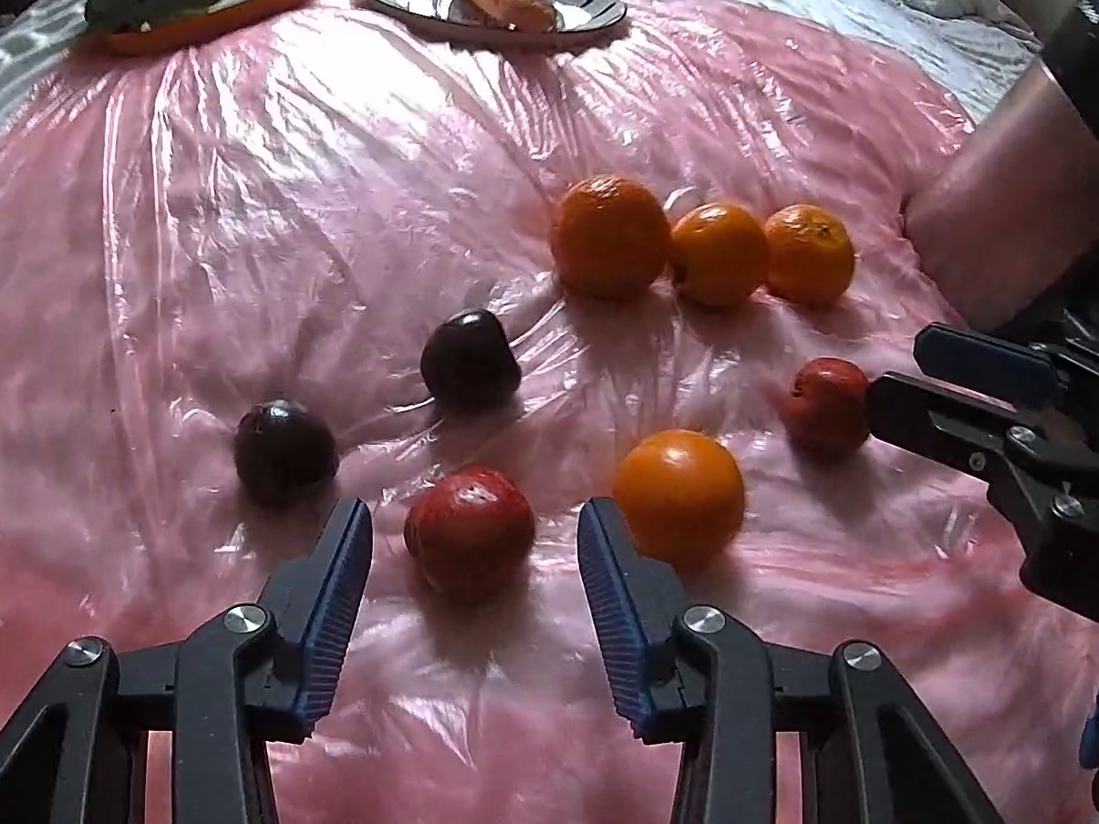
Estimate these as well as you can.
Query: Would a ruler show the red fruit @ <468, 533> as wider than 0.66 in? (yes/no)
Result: yes
